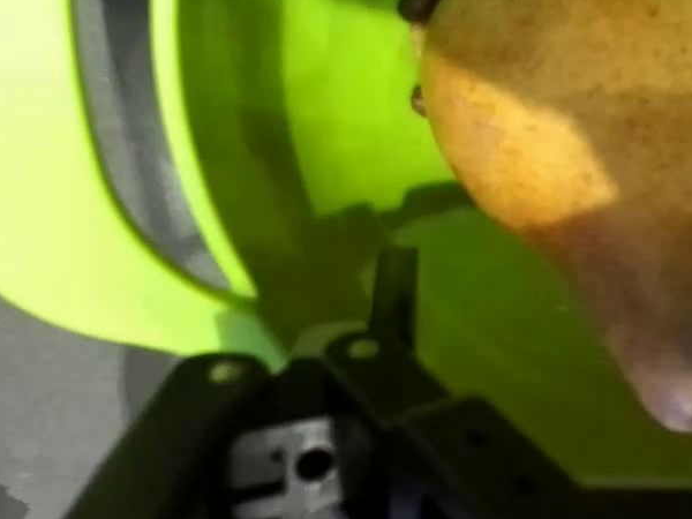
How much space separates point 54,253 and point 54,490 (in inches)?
5.99

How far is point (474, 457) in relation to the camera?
91 mm

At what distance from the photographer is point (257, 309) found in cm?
13.7

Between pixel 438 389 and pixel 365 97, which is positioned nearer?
pixel 438 389

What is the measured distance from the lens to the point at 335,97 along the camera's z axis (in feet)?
0.596

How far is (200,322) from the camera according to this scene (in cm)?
13.6

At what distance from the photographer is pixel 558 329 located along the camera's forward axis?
0.195 meters

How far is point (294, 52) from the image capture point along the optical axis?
172 mm

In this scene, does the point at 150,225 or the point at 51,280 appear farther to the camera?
the point at 150,225

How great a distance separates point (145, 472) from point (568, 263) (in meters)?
0.079

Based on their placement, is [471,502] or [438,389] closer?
[471,502]

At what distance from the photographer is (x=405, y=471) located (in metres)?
0.098

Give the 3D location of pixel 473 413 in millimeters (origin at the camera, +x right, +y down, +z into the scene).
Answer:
(15, 18, 99)

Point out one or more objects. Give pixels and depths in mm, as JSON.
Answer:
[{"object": "handle", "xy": [7, 172], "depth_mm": 123}, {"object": "pear", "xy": [611, 69], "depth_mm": 132}]

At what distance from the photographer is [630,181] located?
0.439 ft

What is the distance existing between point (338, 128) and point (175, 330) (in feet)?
0.216

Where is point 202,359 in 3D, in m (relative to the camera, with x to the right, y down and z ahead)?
(-0.019, 0.013, 0.119)
